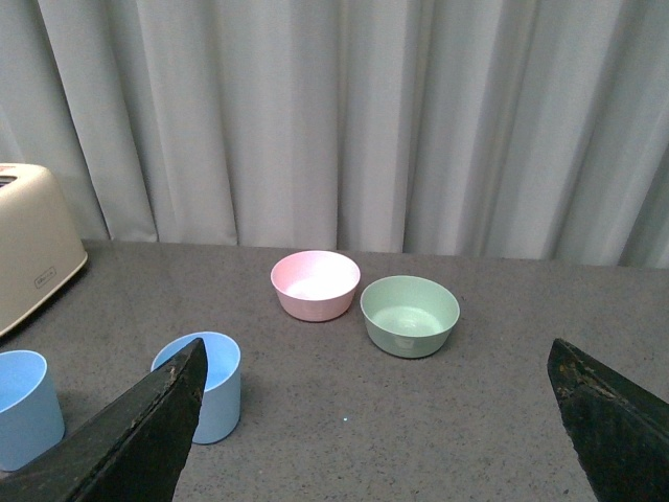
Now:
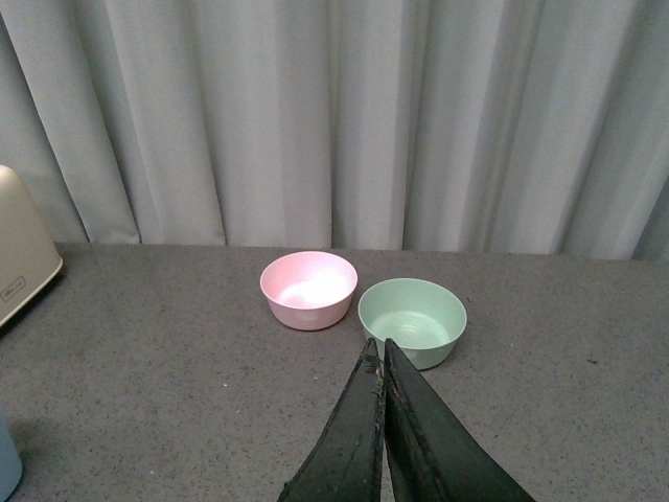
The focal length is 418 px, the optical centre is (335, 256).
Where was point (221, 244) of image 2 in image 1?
[233, 243]
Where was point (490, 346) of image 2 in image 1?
[481, 339]
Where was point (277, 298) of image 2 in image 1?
[286, 291]
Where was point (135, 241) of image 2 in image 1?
[153, 239]
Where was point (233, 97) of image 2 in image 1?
[250, 108]
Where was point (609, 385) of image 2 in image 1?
hidden
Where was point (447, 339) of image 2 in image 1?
[441, 329]
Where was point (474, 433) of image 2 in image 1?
[463, 413]
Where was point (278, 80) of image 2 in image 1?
[292, 93]
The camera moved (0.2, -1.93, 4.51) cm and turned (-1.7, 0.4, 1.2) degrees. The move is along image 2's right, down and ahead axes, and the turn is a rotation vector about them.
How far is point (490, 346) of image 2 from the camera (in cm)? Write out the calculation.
Match in image 1: (481, 339)
Lens distortion: small
Corrected for the turn = (481, 339) rotated by (1.7, -0.4, -1.2) degrees = (479, 323)
Shift in y = 323 - 346 = -23 px
Pixels from centre = 323 - 256 = 67 px
Depth = (focal length * move down - pixels from centre * move ahead) / shift = (418 * (-1.93) - 67 * 4.51) / (-23) = (-806.74 - 302.17) / (-23) = -1108.91 / (-23) = 48.2 cm
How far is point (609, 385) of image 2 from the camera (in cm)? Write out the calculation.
Match in image 1: hidden, so can't triangulate
Depth ≈ 43.0 cm
